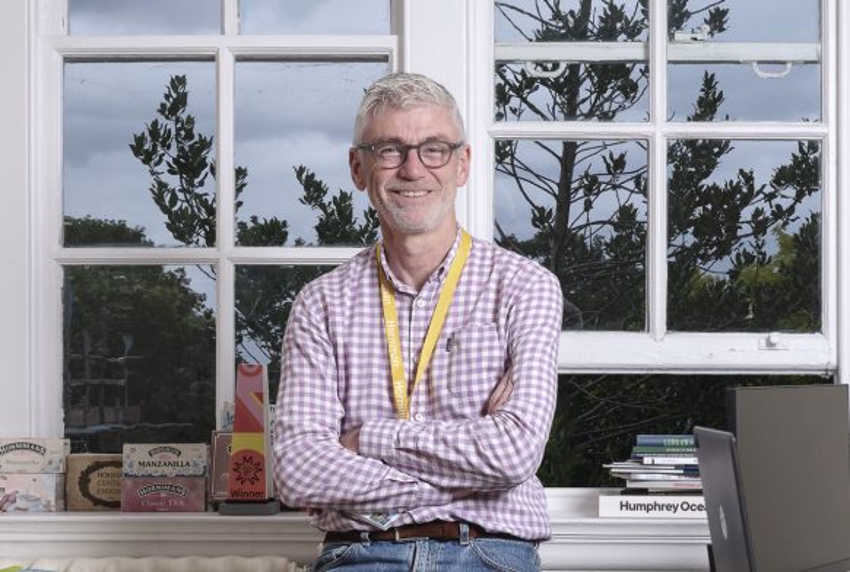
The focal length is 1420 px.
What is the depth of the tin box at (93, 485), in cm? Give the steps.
Endpoints: (64, 483), (121, 483)
Real size ≈ 14.2 cm
Apparent size = 121 - 64 = 57 px
Depth = focal length · real size / apparent size = 1420 · 14.2 / 57 = 353.8 cm
